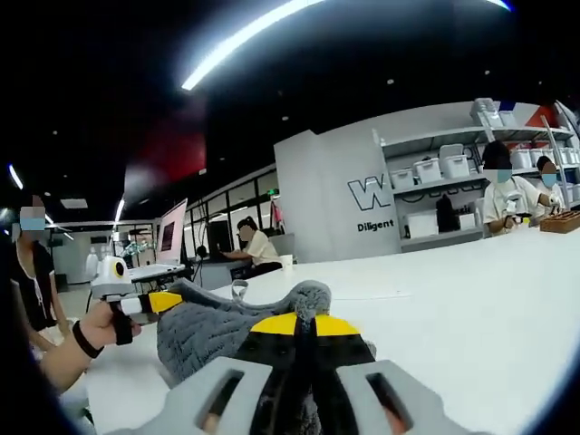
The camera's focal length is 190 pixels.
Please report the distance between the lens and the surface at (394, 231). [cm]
About 243.2 cm
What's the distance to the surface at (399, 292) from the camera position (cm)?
About 41.0 cm
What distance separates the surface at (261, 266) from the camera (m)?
About 2.201 m
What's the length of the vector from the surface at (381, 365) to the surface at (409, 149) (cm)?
About 256.9 cm
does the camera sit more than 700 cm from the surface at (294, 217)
No
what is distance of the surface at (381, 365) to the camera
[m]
About 0.050 m
